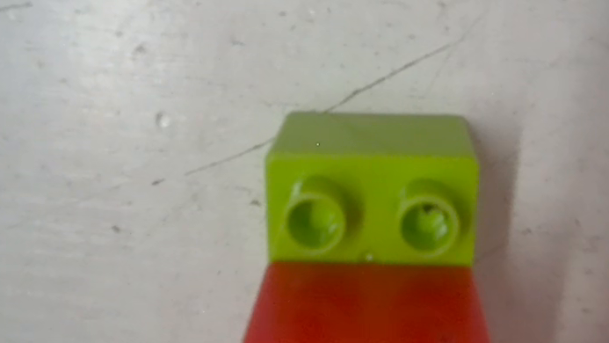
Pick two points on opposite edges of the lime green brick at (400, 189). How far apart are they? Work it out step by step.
Actual size ≈ 3.2 cm
Opposite edges: (266, 186), (478, 191)
Size in the image = √((478 - 266)² + (191 - 186)²) = 212 px
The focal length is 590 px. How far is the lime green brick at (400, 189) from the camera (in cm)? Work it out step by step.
Distance from the camera = focal length · actual size / size in the image = 590 · 3.2 / 212 = 8.9 cm
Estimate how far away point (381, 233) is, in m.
0.09
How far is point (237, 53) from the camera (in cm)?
10.5
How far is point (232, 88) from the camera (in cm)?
10.7
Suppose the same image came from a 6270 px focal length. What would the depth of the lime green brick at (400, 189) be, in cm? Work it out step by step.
Distance from the camera = focal length · actual size / size in the image = 6270 · 3.2 / 212 = 94.6 cm
